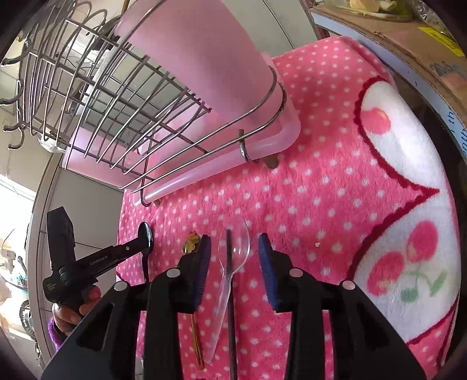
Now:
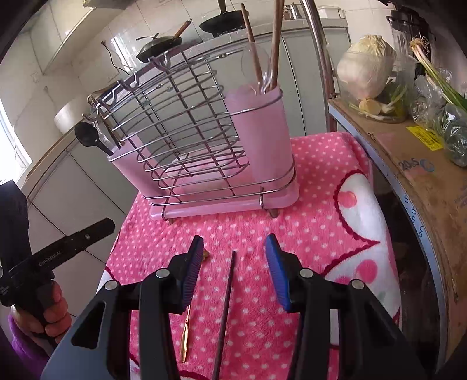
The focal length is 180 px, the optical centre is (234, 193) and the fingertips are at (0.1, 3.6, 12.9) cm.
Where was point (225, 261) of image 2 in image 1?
[219, 245]
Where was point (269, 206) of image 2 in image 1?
[258, 154]
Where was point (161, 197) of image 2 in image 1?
[133, 181]
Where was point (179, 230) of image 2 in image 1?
[166, 212]
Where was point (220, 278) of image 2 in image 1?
[217, 270]
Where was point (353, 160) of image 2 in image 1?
[367, 65]
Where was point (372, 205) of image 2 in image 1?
[416, 126]
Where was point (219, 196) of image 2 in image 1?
[189, 159]
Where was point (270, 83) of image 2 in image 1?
out of view
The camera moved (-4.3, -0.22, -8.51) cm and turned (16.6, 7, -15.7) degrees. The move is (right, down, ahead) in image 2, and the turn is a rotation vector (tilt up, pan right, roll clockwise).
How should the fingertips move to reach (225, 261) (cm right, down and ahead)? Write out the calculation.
Match in image 1: (219, 245)
Lens distortion: small
Without the rotation = (219, 245) rotated by (-16.6, -7, 15.7) degrees = (169, 299)
Disparity in x = 169 − 225 = -56 px
Pixels from centre = 169 − 234 = -65 px
Depth = (focal length × move right − pixels from centre × move ahead) / disparity = (180 × (-4.3) − (-65) × (-8.51)) / (-56) = (-774 − 553.15) / (-56) = -1327.15 / (-56) = 23.7 cm
Right of the camera ≈ -1.3 cm
Down from the camera ≈ 9.4 cm
From the fingertips = (right, down, depth) − fingertips = (-1.3, 9.4, 23.7) − (0.1, 3.6, 12.9) = (-1.4, 5.8, 10.8) cm
Between the fingers? no
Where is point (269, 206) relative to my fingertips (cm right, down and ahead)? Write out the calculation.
Match in image 1: (258, 154)
Lens distortion: small
Without the rotation = (258, 154) rotated by (-16.6, -7, 15.7) degrees = (238, 211)
Disparity in x = 238 − 269 = -31 px
Pixels from centre = 238 − 234 = 4 px
Depth = (focal length × move right − pixels from centre × move ahead) / disparity = (180 × (-4.3) − 4 × (-8.51)) / (-31) = (-774 − (-34.04)) / (-31) = -739.96 / (-31) = 23.9 cm
Right of the camera = (x − centre x) × depth / focal length = (269 − 234) × 23.9 / 180 = 4.6 cm
Down from the camera = (y − centre y) × depth / focal length = (206 − 193) × 23.9 / 180 = 1.7 cm
From the fingertips = (right, down, depth) − fingertips = (4.6, 1.7, 23.9) − (0.1, 3.6, 12.9) = (4.5, -1.9, 11.0) cm
Between the fingers? no
